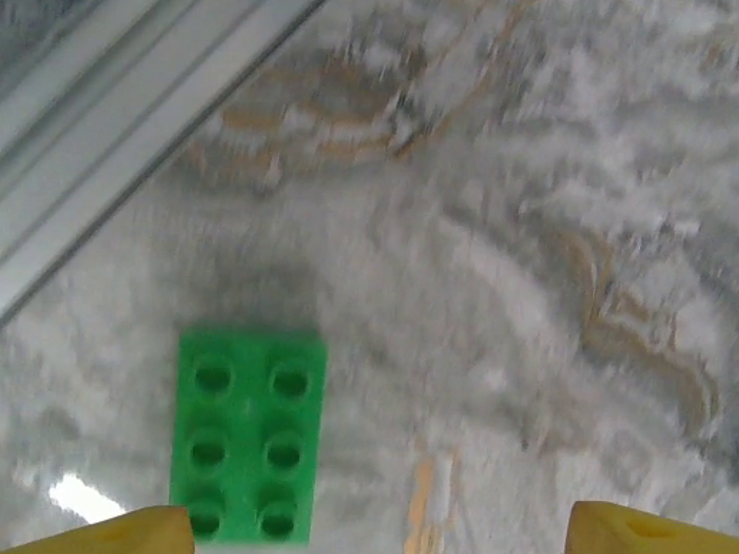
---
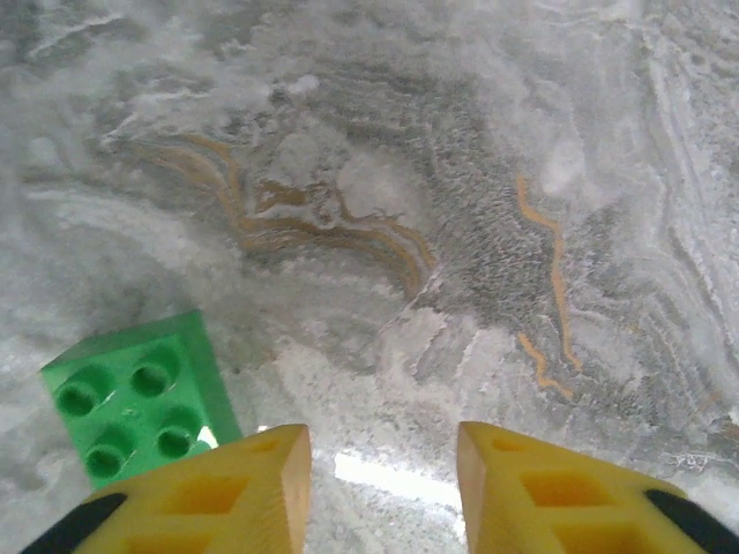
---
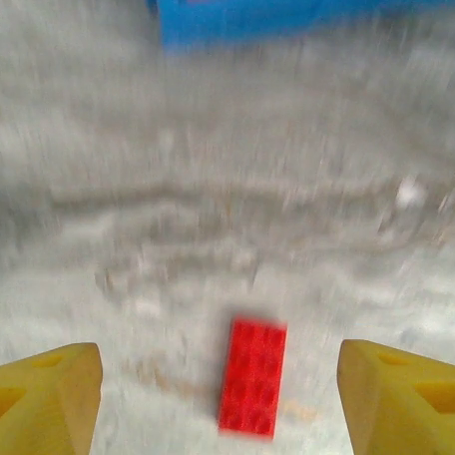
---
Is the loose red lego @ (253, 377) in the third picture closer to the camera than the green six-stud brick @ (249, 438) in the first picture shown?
No.
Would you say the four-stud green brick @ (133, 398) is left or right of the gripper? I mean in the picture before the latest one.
Left.
